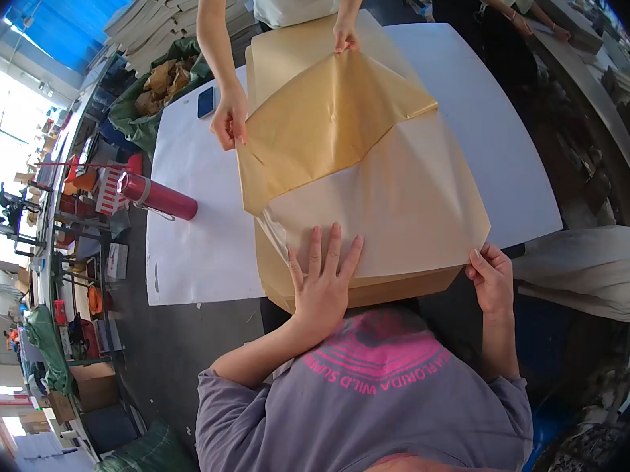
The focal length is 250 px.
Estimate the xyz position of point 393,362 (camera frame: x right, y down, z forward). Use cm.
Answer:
(10.1, 16.3, 27.4)

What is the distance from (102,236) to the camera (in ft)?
5.631

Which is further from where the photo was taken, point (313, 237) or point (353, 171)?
point (353, 171)

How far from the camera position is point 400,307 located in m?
0.523

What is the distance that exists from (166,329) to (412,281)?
5.690ft

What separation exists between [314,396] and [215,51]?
569mm

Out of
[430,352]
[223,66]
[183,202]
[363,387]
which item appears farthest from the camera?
[183,202]

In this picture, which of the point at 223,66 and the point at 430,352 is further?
the point at 223,66

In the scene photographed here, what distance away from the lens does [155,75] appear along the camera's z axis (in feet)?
3.210

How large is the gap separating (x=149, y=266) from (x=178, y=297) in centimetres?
18.0

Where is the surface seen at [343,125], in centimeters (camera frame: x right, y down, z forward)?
(5.1, -19.9, 40.7)

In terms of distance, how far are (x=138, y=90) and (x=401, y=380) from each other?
1.855 metres

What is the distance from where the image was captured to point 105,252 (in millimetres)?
1689

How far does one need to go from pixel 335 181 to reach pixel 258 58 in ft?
1.779

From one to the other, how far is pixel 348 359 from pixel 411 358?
0.272 feet

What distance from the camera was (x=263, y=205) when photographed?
34.5 cm

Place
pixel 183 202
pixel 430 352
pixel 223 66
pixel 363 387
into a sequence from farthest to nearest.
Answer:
pixel 183 202 → pixel 223 66 → pixel 430 352 → pixel 363 387

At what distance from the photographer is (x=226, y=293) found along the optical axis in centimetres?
57.3

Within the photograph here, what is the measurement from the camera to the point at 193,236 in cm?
63.1

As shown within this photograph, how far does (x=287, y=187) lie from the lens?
1.214ft

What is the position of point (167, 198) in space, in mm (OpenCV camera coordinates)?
(-381, -96, 546)

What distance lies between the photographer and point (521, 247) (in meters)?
0.873
